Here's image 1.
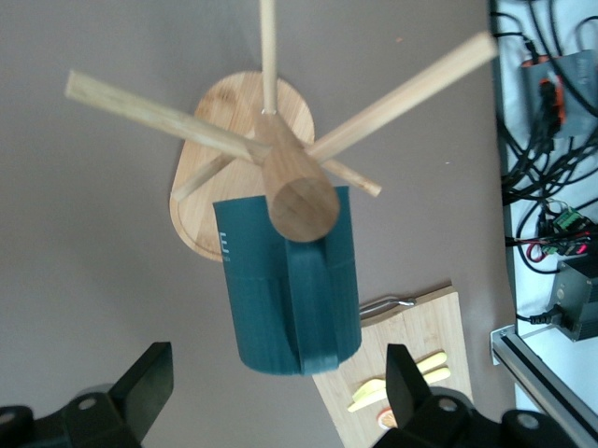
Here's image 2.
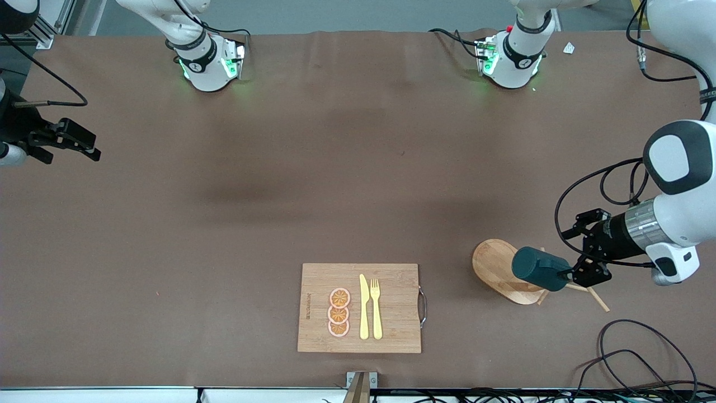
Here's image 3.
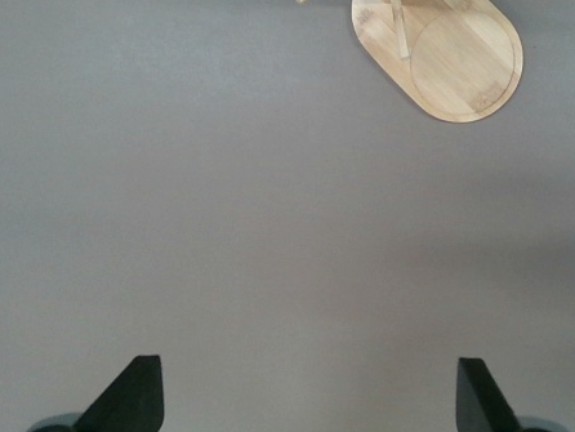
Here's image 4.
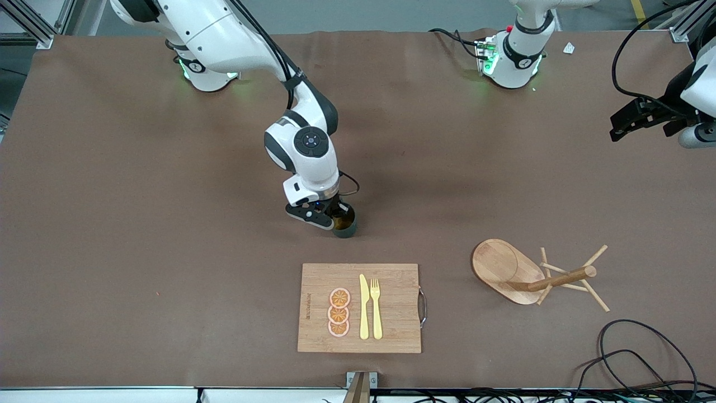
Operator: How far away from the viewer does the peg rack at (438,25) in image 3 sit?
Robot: 548 millimeters
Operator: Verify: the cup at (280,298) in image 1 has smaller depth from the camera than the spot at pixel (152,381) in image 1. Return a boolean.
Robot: false
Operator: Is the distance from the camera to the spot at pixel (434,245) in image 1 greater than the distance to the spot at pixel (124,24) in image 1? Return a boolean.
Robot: true
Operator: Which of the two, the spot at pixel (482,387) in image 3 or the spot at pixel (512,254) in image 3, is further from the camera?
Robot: the spot at pixel (512,254) in image 3
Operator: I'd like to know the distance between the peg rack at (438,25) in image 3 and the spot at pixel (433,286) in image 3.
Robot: 318 millimeters
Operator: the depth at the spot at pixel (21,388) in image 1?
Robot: 486 millimeters
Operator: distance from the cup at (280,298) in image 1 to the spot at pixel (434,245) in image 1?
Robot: 366 millimeters
